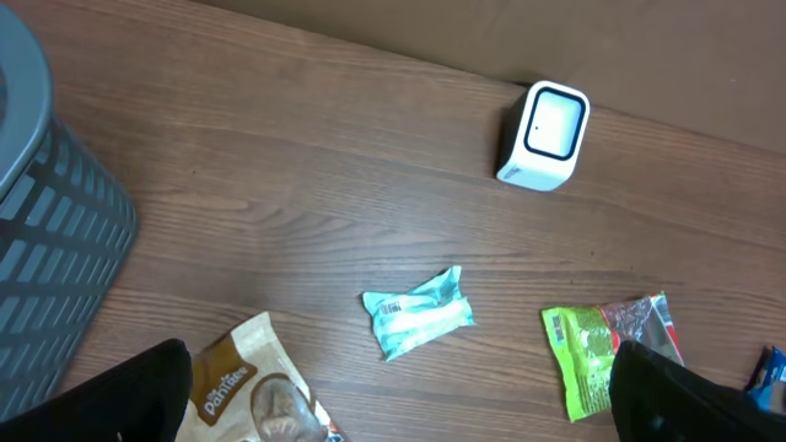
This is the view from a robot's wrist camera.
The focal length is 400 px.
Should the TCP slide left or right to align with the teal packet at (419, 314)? right
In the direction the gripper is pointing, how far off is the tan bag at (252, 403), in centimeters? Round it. About 21 cm along the axis.
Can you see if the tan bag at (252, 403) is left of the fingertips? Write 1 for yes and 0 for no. 1
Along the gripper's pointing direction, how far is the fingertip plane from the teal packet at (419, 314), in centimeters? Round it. Around 32 cm forward.
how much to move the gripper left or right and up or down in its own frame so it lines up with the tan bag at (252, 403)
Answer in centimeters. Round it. The gripper should go 15 cm left and 27 cm down.
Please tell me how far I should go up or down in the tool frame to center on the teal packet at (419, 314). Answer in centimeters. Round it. It's 24 cm down.
